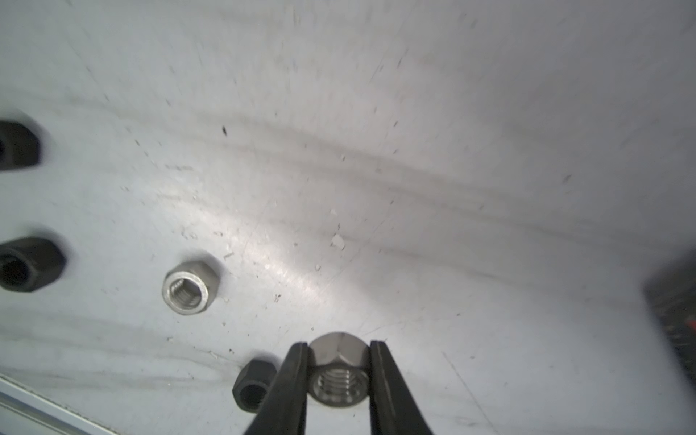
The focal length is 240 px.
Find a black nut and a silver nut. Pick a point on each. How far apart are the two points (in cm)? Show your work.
Black nut: at (257, 375), depth ≈ 14.0 cm
Silver nut: at (192, 281), depth ≈ 13.6 cm
Gap in the image plane ≈ 6.2 cm
Depth gap = 14.0 - 13.6 = 0.4 cm
Straight-line distance = √(gap in the image plane² + depth gap²) = √(6.2² + 0.4²) = 6.2 cm
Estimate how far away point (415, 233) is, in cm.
13.6
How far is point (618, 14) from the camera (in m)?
0.119
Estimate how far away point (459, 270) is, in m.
0.142
